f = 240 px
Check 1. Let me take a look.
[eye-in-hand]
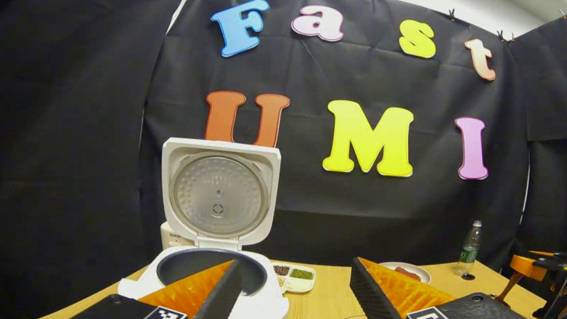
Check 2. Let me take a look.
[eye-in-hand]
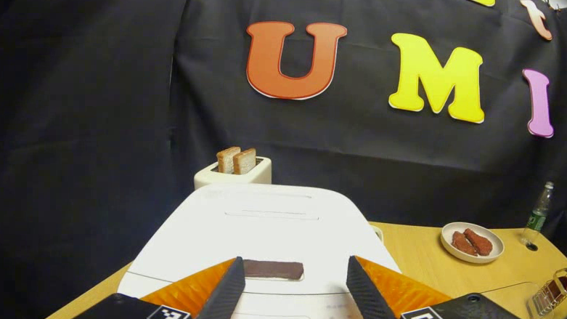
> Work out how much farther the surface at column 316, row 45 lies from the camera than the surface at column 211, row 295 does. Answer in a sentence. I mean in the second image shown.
Subtracting the depth of the surface at column 211, row 295 from that of the surface at column 316, row 45 gives 551 mm.
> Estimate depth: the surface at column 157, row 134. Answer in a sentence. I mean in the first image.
The scene depth at the surface at column 157, row 134 is 858 mm.
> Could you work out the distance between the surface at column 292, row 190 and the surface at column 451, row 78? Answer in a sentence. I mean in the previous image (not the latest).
The surface at column 292, row 190 and the surface at column 451, row 78 sit about 888 mm from each other.
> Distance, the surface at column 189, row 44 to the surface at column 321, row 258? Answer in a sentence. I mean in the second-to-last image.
The segment joining the surface at column 189, row 44 and the surface at column 321, row 258 has a length of 1191 mm.
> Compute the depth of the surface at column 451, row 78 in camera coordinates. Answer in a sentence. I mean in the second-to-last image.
From the look of it, the surface at column 451, row 78 is 765 mm from the camera.
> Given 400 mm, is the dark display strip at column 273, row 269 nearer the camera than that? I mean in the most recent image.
yep
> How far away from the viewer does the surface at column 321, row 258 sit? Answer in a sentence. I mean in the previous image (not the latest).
Measured from the camera, the surface at column 321, row 258 is 812 mm away.
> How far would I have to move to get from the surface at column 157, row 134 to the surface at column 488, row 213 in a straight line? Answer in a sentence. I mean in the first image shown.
A string stretched from the surface at column 157, row 134 to the surface at column 488, row 213 would measure 1505 mm.
